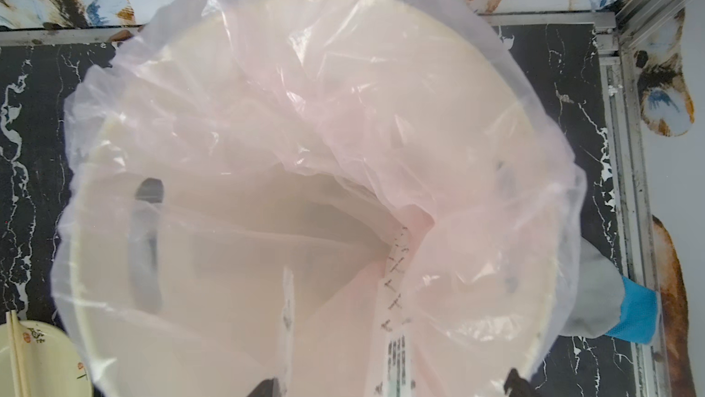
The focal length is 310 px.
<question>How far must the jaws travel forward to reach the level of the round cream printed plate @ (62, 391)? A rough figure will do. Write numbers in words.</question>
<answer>Six inches</answer>
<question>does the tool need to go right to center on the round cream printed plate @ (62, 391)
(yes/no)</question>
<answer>No</answer>
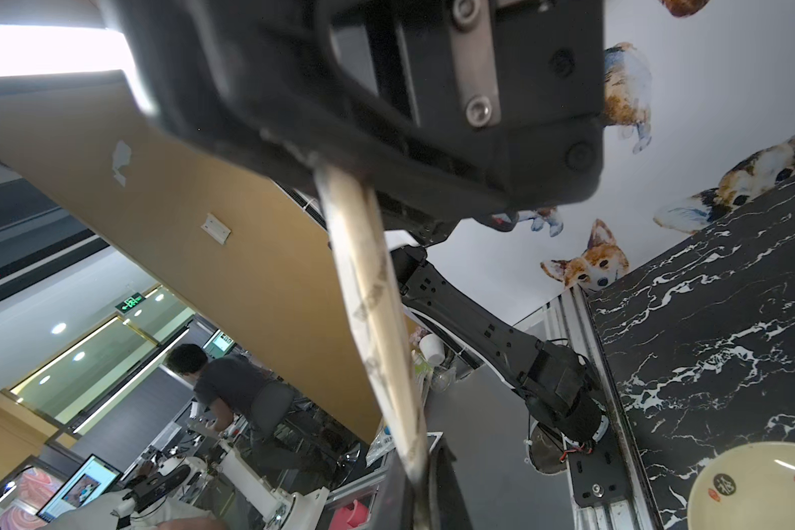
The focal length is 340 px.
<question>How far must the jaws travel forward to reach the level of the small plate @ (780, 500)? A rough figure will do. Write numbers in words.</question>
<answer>Five inches</answer>
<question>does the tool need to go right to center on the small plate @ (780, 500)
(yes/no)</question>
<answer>Yes</answer>
